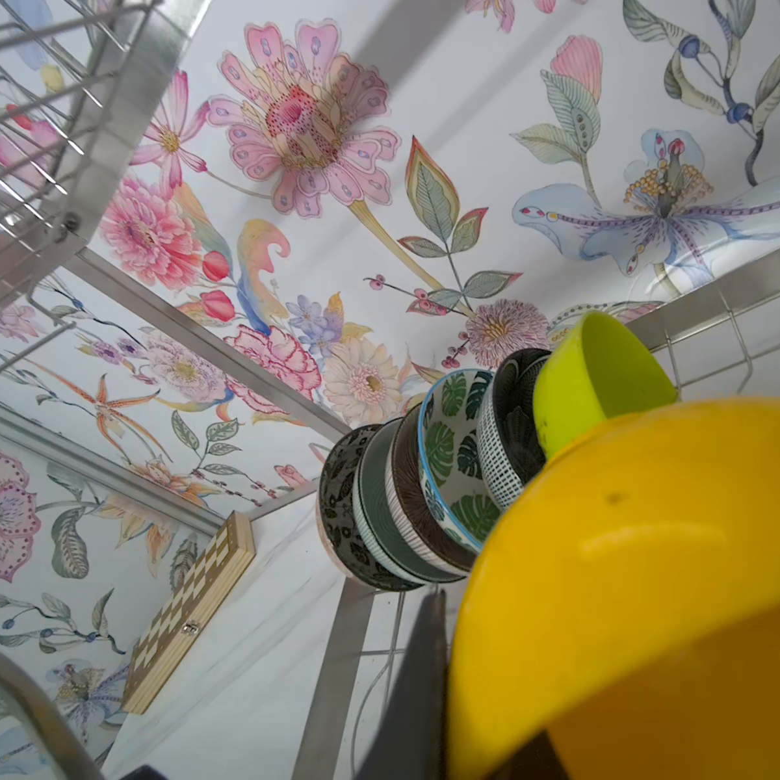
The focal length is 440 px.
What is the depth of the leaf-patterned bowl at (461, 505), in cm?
25.7
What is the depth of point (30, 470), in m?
0.703
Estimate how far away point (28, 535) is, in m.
0.675
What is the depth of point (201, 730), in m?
0.480
